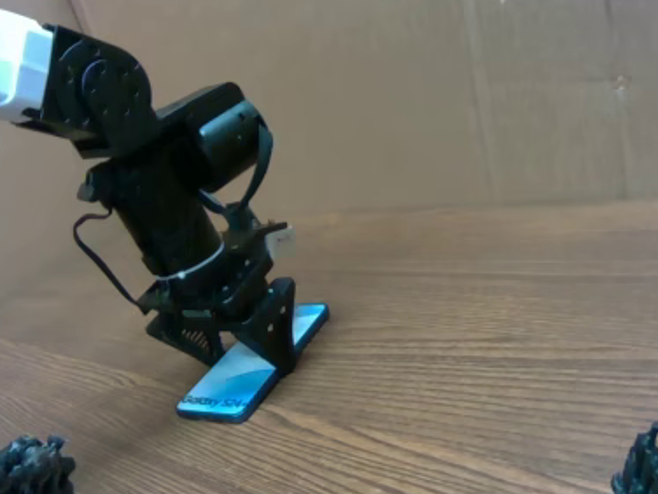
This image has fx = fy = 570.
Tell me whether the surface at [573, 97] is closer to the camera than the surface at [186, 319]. no
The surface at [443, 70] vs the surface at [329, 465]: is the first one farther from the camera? yes
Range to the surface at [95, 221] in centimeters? That's 111.5 centimeters.
